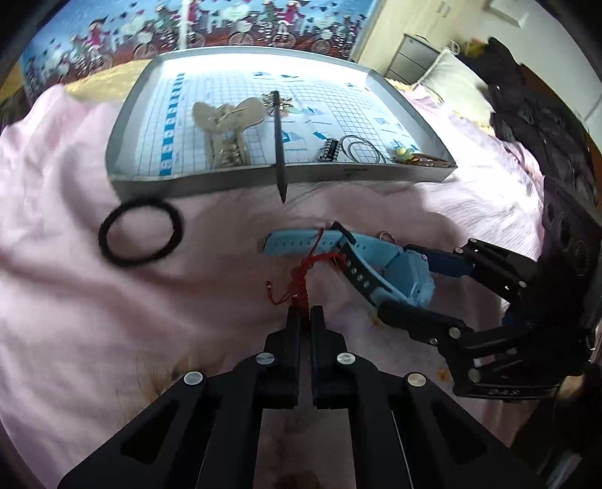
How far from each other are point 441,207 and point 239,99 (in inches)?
9.83

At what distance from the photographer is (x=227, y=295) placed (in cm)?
12.6

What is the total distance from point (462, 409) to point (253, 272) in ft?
0.409

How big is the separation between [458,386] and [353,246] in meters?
0.108

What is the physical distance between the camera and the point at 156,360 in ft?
0.321

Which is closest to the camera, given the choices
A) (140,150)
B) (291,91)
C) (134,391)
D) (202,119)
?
(134,391)

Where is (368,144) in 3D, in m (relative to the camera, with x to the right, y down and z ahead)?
(0.073, -0.122, 0.231)

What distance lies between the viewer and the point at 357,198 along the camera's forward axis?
0.181 meters

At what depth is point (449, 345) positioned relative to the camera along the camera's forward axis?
9.9cm

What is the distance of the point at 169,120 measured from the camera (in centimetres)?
17.0

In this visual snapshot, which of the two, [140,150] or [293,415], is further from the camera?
[140,150]

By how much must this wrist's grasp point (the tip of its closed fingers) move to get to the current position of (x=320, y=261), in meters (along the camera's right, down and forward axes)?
(0.012, -0.030, 0.019)

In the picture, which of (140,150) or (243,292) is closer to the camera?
(243,292)

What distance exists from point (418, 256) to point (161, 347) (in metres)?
0.175

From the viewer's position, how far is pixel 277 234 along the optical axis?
0.137 m

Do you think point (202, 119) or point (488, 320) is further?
point (488, 320)

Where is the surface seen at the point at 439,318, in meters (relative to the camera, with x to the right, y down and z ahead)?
(0.076, 0.036, 0.109)

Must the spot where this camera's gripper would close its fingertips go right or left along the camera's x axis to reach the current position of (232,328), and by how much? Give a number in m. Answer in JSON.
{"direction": "left", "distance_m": 0.039}

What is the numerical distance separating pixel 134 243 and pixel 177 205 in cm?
4.0

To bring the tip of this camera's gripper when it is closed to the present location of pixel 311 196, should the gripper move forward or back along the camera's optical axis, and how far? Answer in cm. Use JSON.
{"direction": "forward", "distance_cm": 4.1}

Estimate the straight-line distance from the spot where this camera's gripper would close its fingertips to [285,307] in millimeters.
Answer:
10

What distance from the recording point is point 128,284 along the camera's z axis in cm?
10.3

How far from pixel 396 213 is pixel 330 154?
0.266ft

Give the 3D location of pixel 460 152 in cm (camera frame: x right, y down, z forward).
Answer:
(26.6, -17.0, 29.4)

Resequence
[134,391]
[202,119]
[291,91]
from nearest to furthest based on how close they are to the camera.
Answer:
[134,391] → [202,119] → [291,91]

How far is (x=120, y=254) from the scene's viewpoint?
0.350 ft

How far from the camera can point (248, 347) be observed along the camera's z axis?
11.7 cm
